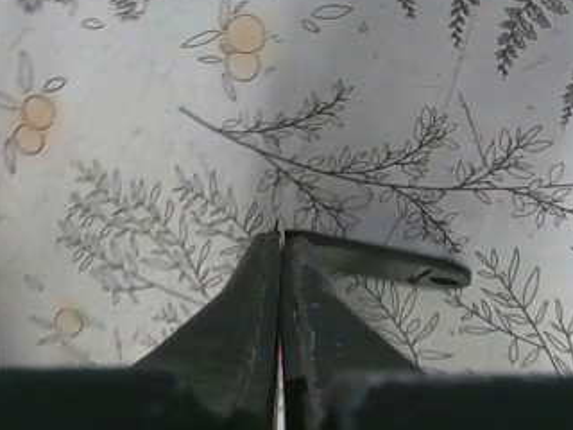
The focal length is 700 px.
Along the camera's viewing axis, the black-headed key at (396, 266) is 173 mm out.
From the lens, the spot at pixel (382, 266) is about 173 mm away.
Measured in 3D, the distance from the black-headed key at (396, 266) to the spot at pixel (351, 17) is 61 mm.
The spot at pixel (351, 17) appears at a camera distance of 164 mm.
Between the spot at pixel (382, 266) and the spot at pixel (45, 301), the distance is 93 mm.
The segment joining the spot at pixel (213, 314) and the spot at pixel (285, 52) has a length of 87 mm.
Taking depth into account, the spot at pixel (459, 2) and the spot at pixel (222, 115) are 63 mm apart.
